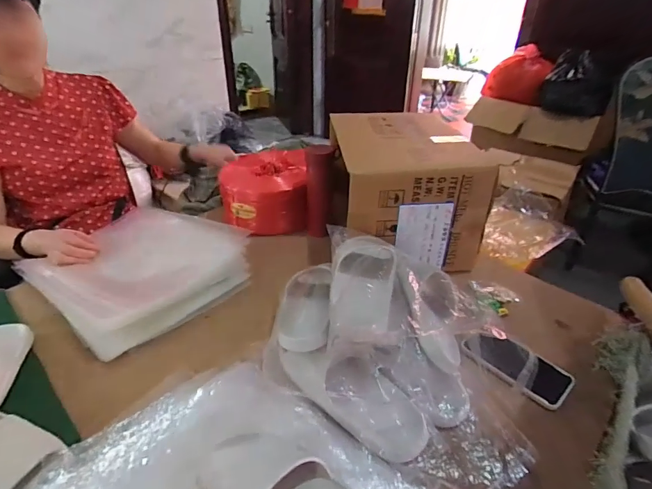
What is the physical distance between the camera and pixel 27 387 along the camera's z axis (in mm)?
588

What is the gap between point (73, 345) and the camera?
668 millimetres

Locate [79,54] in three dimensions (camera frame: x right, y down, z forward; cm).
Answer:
(-127.4, -98.3, 205.5)

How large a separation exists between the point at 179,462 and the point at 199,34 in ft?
7.704

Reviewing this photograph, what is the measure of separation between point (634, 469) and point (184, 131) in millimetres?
2405

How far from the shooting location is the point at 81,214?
101.5 centimetres

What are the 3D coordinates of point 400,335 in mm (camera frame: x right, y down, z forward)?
(106, 129, 564)

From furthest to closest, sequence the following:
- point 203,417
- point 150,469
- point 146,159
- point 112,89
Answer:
point 146,159 → point 112,89 → point 203,417 → point 150,469

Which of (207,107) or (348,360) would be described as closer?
(348,360)

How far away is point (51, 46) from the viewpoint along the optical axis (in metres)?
1.981

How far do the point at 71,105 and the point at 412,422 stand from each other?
1.053m

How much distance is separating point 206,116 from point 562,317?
6.868ft

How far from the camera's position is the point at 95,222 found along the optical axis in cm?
103.2

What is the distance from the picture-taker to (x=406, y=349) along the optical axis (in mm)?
557

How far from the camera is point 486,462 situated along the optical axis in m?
0.514

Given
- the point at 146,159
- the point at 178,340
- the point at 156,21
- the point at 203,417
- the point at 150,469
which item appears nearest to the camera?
the point at 150,469

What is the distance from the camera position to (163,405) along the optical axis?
0.565 m

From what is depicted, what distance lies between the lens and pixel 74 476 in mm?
466

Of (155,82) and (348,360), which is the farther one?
(155,82)

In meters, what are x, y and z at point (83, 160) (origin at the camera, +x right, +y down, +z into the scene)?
(-0.611, -0.211, 1.000)

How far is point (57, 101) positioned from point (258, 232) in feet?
1.907

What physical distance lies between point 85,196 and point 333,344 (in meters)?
0.813

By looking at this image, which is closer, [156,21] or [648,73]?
[648,73]
